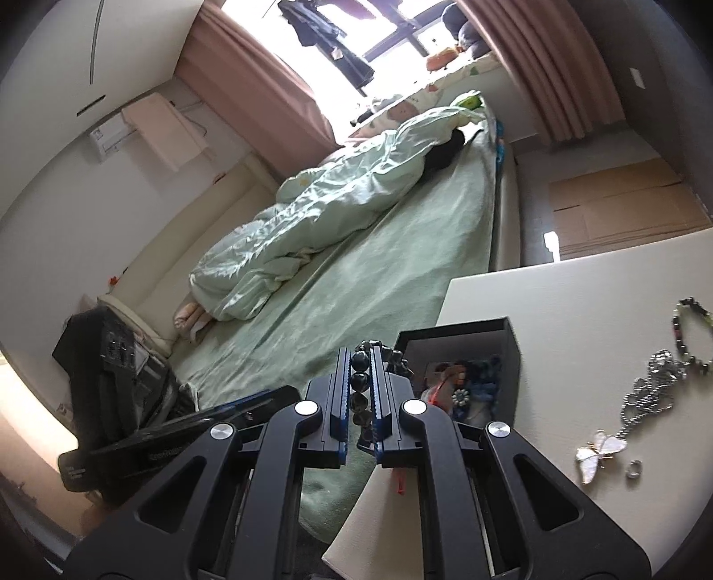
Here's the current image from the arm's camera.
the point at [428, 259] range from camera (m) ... 0.42
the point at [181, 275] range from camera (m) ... 1.79
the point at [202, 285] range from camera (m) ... 1.24
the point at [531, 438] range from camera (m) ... 0.15
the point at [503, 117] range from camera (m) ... 1.24
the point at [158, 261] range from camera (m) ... 1.72
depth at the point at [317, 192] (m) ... 1.21
